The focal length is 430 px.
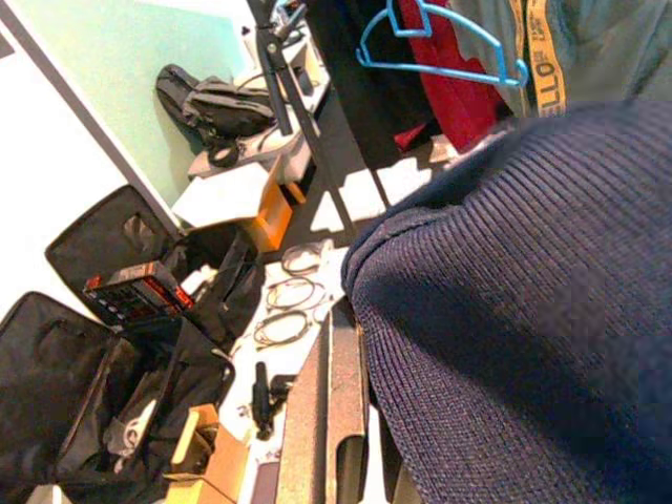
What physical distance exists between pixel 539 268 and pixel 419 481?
41 millimetres

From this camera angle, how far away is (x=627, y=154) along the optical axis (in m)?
0.061

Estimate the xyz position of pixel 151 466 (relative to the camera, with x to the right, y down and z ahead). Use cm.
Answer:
(-44.1, 52.0, 100.5)

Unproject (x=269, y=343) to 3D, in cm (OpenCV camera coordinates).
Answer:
(-20.9, 29.4, 131.4)

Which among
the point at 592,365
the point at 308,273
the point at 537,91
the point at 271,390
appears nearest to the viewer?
the point at 592,365

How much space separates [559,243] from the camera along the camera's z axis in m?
0.061

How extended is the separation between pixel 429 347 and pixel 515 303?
0.017m

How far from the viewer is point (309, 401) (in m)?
0.073

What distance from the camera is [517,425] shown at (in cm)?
6.7

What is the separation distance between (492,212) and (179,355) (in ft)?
3.944

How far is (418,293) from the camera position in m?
0.073

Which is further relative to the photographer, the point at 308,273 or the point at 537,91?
the point at 308,273

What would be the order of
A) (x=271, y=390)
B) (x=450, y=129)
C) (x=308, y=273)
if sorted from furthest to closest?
(x=308, y=273) > (x=271, y=390) > (x=450, y=129)

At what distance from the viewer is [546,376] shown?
6.4 centimetres

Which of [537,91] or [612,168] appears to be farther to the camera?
[537,91]

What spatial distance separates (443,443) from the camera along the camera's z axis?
0.232ft

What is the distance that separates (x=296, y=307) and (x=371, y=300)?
133.2 centimetres

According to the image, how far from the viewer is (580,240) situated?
0.060 metres

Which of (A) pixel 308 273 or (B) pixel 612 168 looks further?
(A) pixel 308 273

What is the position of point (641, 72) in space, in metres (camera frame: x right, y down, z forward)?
(0.305, -0.176, 0.421)

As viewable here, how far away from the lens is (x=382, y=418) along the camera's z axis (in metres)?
0.084

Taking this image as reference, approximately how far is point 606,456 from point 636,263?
0.029m
